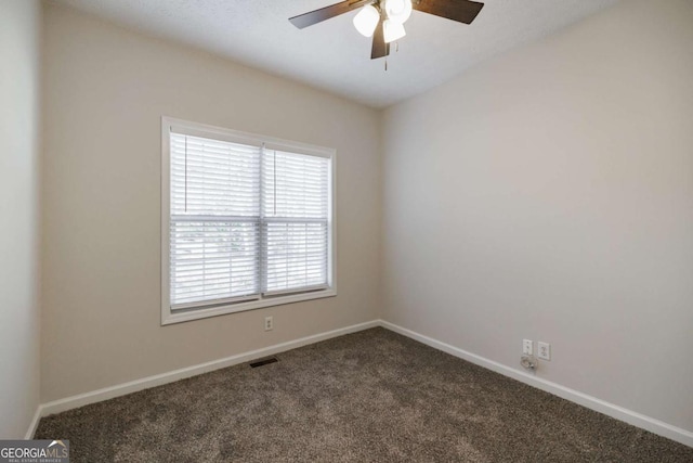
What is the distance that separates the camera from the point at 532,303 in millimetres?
2406

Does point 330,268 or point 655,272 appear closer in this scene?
point 655,272

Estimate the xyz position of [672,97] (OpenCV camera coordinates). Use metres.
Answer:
(1.88, -0.77, 1.77)

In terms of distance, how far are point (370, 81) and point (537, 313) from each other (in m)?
2.54

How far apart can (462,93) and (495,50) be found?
0.44 meters

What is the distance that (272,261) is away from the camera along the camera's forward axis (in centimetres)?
300

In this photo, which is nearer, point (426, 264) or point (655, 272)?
point (655, 272)

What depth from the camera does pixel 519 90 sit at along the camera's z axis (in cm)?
247

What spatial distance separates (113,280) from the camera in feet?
7.26

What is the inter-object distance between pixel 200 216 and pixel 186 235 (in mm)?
193

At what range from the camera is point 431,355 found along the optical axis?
2953 millimetres

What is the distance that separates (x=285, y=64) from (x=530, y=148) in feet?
7.12

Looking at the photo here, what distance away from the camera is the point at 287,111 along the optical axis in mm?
3035

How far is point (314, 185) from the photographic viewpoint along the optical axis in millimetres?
3293

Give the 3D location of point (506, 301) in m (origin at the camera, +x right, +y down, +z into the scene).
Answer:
(1.34, 0.59, 2.58)

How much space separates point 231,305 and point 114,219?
111 centimetres

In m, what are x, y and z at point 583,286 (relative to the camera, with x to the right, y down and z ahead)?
(1.64, 0.38, 2.13)

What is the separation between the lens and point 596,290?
81.6 inches

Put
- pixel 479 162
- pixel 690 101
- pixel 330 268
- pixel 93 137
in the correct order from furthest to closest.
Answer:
pixel 330 268 > pixel 479 162 > pixel 93 137 > pixel 690 101

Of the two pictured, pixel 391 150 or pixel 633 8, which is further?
pixel 391 150

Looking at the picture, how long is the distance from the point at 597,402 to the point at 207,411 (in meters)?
2.60

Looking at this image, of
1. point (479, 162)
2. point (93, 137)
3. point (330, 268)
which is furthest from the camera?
point (330, 268)

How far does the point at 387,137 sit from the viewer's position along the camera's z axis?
3707 millimetres
